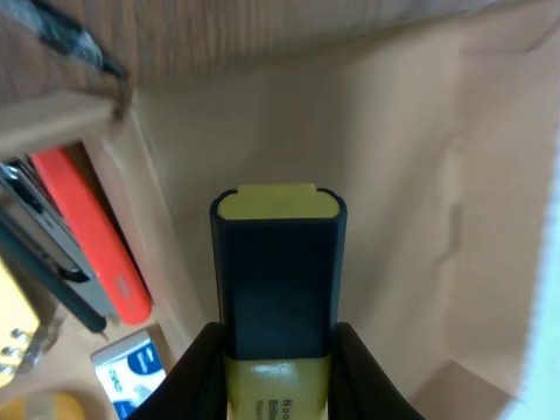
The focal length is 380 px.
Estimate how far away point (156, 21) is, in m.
0.17
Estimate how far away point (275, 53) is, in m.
0.21
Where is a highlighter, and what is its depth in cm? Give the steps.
Position in the image: (278, 222)
Opposite edges: (219, 302), (337, 302)
Size in the image = 337 - 219 = 118 px
True size ≈ 2.4 cm
Distance = focal length · true size / size in the image = 380 · 2.4 / 118 = 7.7 cm
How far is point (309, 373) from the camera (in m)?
0.08
